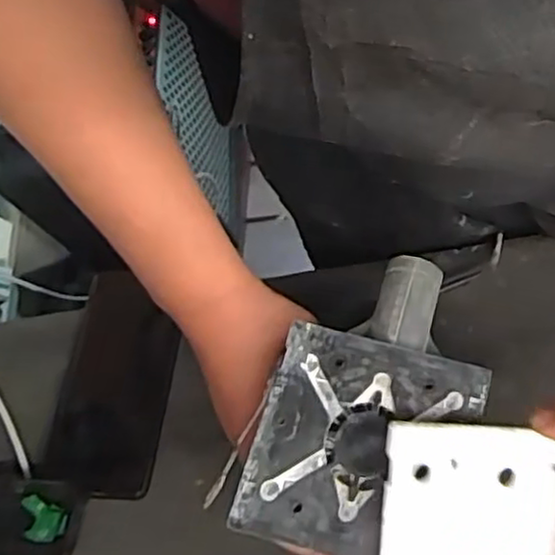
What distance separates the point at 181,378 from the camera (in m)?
0.552

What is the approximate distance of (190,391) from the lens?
1.796ft

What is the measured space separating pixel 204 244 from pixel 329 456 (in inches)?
5.73

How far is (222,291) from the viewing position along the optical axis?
43.4 centimetres

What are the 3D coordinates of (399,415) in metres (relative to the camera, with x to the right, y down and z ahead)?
(0.066, 0.072, 0.367)

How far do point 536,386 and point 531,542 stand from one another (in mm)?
194

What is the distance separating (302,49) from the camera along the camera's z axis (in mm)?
238

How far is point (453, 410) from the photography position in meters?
0.364

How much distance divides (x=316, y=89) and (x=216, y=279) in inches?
7.78

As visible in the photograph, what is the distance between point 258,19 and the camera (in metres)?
0.229

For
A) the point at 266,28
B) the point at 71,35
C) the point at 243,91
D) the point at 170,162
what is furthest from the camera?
the point at 170,162

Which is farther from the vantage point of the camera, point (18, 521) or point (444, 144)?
point (18, 521)

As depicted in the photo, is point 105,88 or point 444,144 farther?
point 105,88

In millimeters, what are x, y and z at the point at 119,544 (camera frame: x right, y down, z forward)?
(-100, 176, 519)

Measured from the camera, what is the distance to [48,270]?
1003 millimetres

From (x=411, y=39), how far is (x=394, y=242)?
1.127 feet

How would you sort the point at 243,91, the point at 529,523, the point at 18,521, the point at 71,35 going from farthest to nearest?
the point at 18,521 > the point at 71,35 > the point at 529,523 > the point at 243,91

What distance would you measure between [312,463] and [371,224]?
228 mm

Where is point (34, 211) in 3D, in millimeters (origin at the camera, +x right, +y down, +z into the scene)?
(-273, -83, 851)

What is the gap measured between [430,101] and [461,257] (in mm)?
305

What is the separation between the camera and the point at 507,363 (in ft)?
1.653

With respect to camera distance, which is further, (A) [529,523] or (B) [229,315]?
(B) [229,315]

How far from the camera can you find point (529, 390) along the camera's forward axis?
0.493 metres
